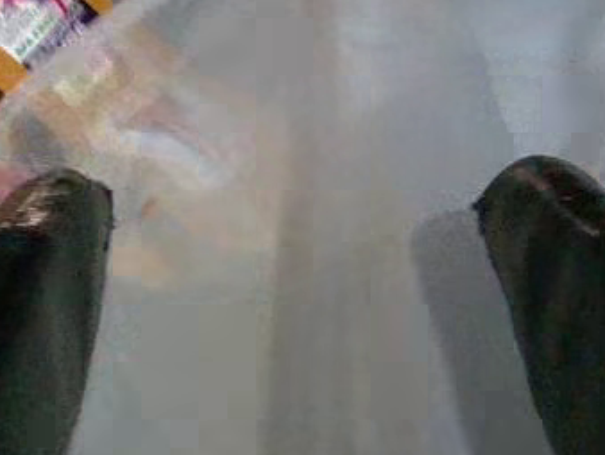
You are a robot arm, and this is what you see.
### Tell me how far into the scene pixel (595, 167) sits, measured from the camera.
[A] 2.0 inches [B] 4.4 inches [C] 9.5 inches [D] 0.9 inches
B

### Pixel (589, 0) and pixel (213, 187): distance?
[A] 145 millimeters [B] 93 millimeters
B

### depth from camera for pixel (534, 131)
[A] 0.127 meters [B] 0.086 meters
A

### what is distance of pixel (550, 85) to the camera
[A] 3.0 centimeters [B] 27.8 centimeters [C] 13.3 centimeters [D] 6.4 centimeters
C

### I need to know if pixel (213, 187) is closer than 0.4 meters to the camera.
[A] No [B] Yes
B

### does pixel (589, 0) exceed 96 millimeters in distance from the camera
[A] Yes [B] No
A

